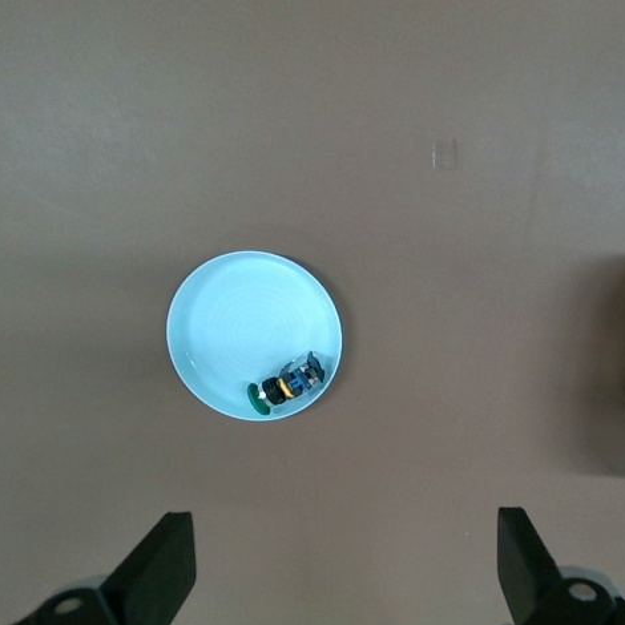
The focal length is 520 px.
* **the glossy pale blue plate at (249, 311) ahead of fingertips along the gripper's axis (inches):** 15.8
* **the glossy pale blue plate L/R of the jaws:** left
* **EE vertical move in image to aim at the glossy pale blue plate:** up
